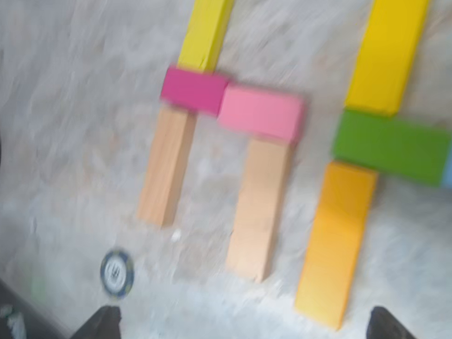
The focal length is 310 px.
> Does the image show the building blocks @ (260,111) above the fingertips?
yes
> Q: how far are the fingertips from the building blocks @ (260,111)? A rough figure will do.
6 inches
